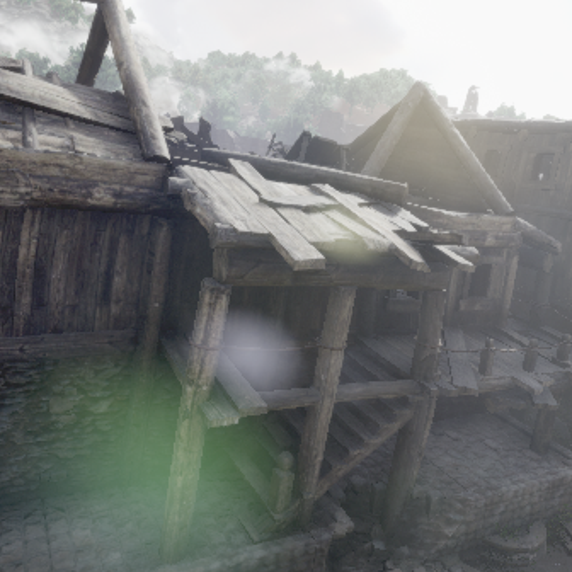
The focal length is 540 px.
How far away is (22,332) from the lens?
8.68 metres

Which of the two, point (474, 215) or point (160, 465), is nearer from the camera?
point (160, 465)

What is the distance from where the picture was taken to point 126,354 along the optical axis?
970 cm

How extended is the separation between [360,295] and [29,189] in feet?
22.4

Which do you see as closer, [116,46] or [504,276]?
[116,46]

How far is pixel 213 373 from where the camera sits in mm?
8015

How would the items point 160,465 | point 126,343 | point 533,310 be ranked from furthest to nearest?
1. point 533,310
2. point 160,465
3. point 126,343

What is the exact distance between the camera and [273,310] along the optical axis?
10757mm

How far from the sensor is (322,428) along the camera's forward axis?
30.5 ft

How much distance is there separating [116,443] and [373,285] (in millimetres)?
5468

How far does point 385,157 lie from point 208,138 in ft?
18.4

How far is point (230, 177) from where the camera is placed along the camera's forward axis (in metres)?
9.42

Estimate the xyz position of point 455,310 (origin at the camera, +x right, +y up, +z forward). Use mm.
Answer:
(4320, -623, 13730)

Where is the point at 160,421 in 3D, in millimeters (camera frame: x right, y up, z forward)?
(-2338, -2537, 10316)

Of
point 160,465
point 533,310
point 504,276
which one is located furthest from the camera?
point 533,310

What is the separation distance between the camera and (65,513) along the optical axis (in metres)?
9.35

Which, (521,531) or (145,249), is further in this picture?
(521,531)

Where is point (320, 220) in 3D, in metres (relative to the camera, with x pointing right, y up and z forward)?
(0.57, 1.06, 8.73)

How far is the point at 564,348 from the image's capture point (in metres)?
12.9

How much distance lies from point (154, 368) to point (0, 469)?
9.43 feet

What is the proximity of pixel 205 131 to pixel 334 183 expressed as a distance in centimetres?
694

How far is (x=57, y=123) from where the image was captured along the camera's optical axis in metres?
8.90

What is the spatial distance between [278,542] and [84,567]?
3.00 m
